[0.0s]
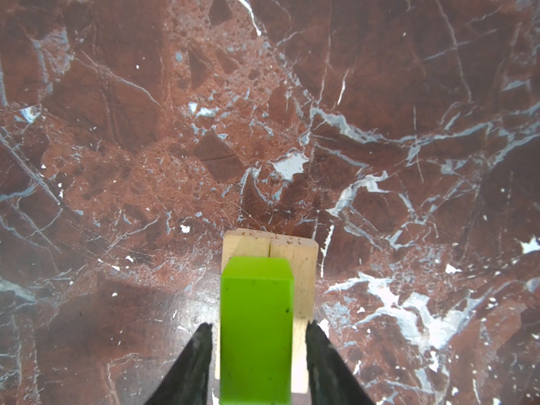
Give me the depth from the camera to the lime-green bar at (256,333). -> 89 mm
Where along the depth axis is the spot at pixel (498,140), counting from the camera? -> 149 mm
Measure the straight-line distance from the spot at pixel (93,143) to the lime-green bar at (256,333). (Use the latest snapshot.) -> 149 mm
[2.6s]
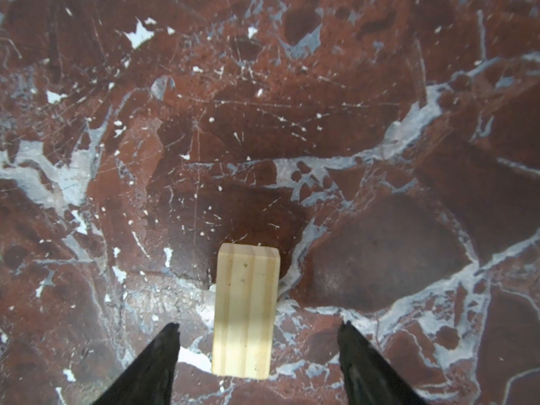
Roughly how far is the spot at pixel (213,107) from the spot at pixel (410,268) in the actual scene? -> 127 mm
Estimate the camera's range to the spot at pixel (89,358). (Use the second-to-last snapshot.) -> 149 mm
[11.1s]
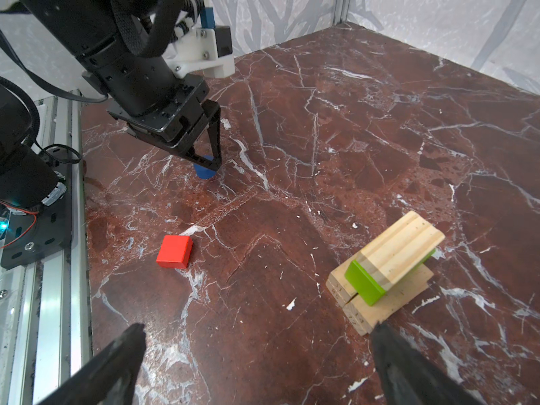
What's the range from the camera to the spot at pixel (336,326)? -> 211 mm
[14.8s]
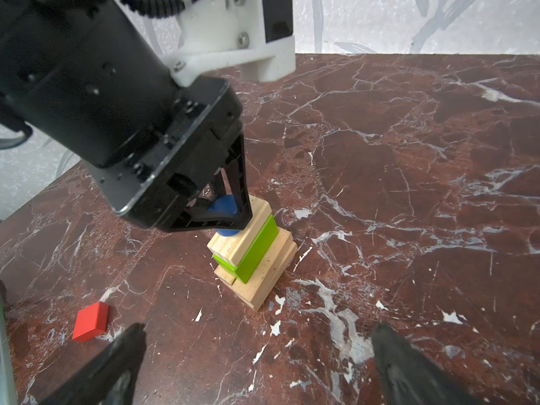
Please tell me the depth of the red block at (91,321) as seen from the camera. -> 243 mm
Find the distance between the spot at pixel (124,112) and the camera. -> 85 mm
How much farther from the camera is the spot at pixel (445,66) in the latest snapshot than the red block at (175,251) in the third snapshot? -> 143 mm
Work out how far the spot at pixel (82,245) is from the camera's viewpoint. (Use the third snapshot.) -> 267 mm
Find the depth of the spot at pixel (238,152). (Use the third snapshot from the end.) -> 112 mm
